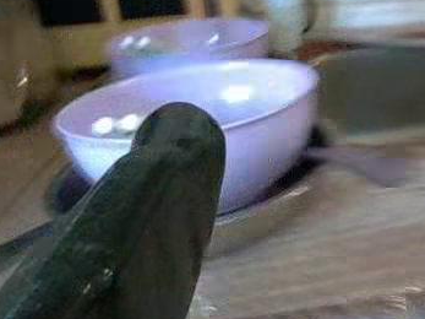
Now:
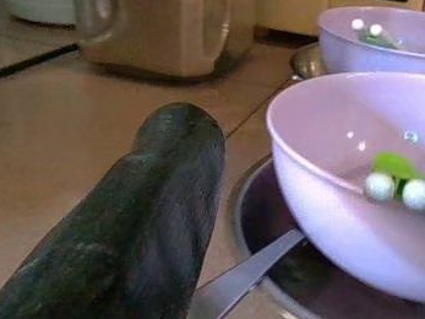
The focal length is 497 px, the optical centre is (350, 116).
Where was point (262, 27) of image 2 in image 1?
[66, 68]
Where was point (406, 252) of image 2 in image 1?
hidden
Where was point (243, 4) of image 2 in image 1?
[34, 51]
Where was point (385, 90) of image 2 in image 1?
[163, 84]
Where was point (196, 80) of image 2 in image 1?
[8, 128]
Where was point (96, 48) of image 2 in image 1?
out of view
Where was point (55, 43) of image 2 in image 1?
out of view
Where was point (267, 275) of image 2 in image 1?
hidden
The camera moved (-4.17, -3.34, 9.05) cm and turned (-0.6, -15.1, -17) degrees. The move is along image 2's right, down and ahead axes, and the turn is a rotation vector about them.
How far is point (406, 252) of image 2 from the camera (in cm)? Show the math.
In image 1: hidden, so can't triangulate
Depth ≈ 15.4 cm
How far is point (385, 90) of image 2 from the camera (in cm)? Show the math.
In image 1: (163, 84)
Lens distortion: small
Without the rotation = (163, 84) rotated by (0.6, 15.1, 17) degrees = (317, 49)
Parallax in x = 317 − 385 = -68 px
Pixels from centre = 317 − 350 = -33 px
Depth = (focal length × move right − pixels from centre × move ahead) ÷ parallax = (497 × (-4.17) − (-33) × 9.05) ÷ (-68) = (-2072.49 − (-298.65)) ÷ (-68) = -1773.84 ÷ (-68) = 26.1 cm
